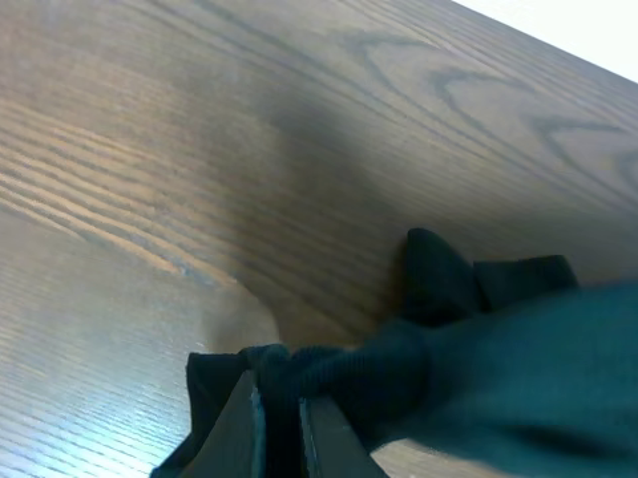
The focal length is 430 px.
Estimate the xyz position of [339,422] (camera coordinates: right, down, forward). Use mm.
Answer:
(3, 29, 68)

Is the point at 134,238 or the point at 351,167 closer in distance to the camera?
the point at 134,238

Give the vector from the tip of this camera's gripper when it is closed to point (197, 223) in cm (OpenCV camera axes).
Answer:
(-8.4, -4.5, 22.9)

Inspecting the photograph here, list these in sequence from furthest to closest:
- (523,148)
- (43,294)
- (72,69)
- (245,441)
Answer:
1. (523,148)
2. (72,69)
3. (43,294)
4. (245,441)

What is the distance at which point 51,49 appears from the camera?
12.80 inches

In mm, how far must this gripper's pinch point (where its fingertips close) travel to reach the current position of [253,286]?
232

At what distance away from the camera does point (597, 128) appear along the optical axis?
0.453 m

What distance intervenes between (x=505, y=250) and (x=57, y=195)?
0.367 m

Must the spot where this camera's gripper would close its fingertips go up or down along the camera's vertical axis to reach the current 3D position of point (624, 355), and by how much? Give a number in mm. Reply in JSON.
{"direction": "down", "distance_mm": 31}

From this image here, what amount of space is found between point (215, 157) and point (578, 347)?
10.83 inches

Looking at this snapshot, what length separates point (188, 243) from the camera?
0.318 meters

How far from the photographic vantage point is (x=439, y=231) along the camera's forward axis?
1.237ft

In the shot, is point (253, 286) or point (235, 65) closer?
point (253, 286)

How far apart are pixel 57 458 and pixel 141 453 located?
52 millimetres

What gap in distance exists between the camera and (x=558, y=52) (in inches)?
18.31

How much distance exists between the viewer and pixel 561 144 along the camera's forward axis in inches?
17.15

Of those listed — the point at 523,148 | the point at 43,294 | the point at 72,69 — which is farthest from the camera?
the point at 523,148

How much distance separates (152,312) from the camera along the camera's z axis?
0.982 ft

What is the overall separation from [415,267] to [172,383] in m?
0.203

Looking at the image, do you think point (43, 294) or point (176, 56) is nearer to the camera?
point (43, 294)

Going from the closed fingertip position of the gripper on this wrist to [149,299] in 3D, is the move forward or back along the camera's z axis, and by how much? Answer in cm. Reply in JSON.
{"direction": "forward", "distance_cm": 20.6}

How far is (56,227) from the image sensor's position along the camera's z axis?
29.5cm

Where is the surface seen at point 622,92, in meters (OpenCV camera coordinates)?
(0.315, -0.153, 0.474)

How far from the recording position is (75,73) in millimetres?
326

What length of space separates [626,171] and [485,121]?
0.155m

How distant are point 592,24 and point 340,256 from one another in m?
0.343

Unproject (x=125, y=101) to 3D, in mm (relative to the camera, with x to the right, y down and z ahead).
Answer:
(-154, -110, 331)
